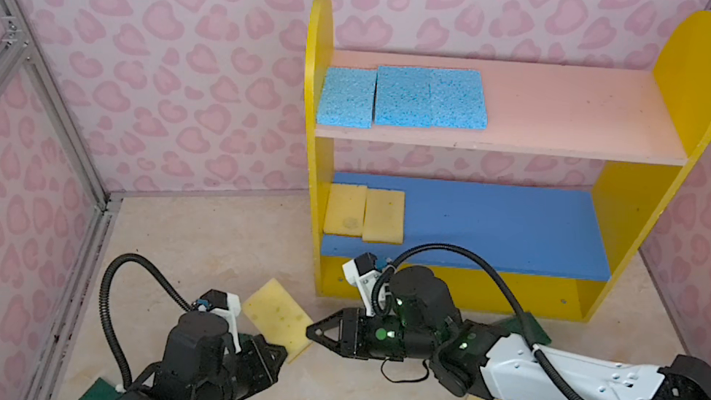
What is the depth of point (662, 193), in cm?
75.3
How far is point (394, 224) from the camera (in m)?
0.96
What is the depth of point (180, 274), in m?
1.10
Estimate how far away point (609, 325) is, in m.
1.02
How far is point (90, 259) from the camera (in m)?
1.16
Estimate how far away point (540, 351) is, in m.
0.57
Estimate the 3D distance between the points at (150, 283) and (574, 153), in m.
0.57
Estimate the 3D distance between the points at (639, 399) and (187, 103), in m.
0.92
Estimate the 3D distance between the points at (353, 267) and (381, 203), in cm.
24.4
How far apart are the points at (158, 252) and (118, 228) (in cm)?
11.7
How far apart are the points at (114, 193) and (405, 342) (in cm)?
85.5
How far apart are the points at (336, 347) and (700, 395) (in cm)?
41.3
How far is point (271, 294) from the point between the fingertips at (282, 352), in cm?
9.0
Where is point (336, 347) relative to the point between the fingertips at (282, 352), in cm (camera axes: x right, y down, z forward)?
7.8, -1.5, -4.5
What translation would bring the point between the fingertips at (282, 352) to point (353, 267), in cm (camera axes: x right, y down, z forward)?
10.2, -12.3, -1.2
